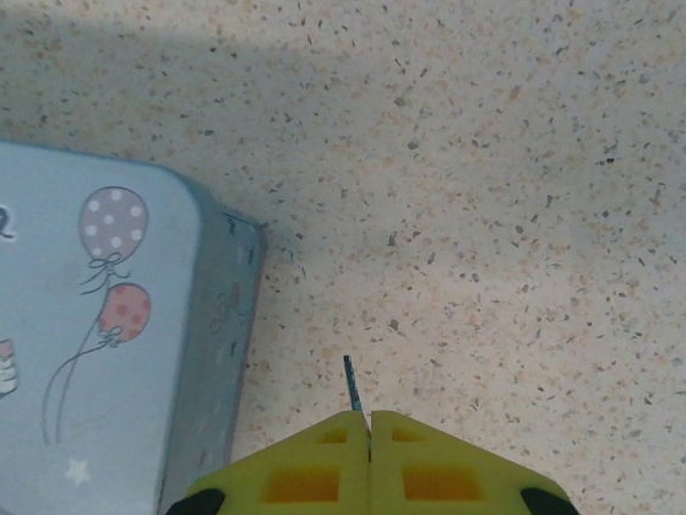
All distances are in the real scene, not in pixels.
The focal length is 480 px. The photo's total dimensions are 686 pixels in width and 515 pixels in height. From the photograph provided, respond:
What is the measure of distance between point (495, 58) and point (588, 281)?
0.092m

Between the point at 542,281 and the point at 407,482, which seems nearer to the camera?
the point at 407,482

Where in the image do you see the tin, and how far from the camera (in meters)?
(79, 326), 0.108 meters

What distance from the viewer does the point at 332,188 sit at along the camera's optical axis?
18.2 centimetres

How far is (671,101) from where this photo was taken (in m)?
0.176

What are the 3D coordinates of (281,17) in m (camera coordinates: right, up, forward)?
(-0.024, 0.092, 0.185)

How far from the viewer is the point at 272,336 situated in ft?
0.596

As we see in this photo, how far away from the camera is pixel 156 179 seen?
0.356 feet

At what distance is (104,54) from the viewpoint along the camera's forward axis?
18.8cm

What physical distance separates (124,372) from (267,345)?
0.254 ft

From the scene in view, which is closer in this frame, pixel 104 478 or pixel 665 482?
pixel 104 478

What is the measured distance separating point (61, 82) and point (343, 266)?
13.0 cm

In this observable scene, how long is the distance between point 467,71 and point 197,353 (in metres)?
0.140

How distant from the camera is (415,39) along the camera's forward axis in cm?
18.2

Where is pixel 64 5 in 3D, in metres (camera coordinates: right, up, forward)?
(-0.108, 0.098, 0.189)

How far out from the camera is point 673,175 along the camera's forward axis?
175 millimetres

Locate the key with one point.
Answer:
(349,383)

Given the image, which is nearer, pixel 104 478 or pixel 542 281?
pixel 104 478

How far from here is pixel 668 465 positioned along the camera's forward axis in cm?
17.2
